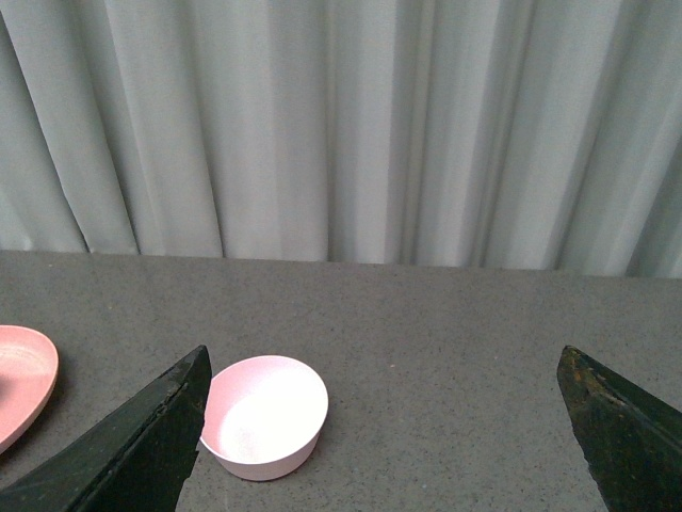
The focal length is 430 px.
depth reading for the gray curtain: 621 mm
